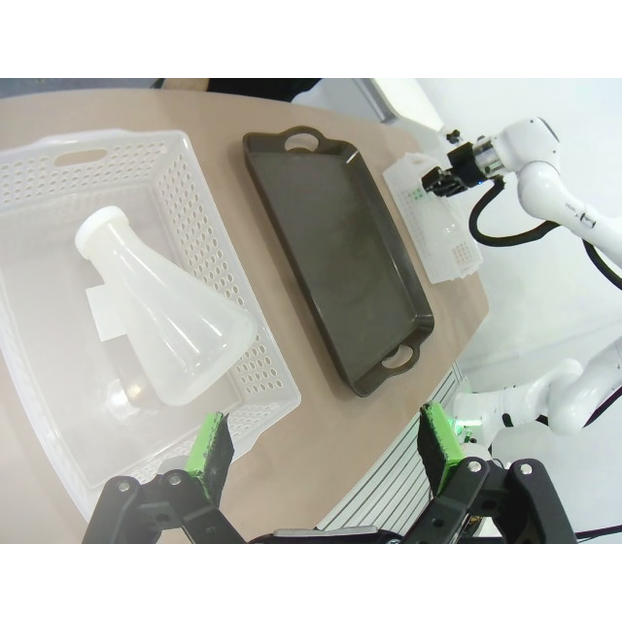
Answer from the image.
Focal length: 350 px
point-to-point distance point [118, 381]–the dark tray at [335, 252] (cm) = 36
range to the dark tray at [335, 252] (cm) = 52
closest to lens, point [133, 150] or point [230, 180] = point [133, 150]
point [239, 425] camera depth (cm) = 30
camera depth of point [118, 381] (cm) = 27
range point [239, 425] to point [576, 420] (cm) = 83
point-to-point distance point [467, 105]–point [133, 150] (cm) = 167
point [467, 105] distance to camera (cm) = 136
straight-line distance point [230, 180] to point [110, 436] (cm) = 33
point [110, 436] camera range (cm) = 26
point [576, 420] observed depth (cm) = 67
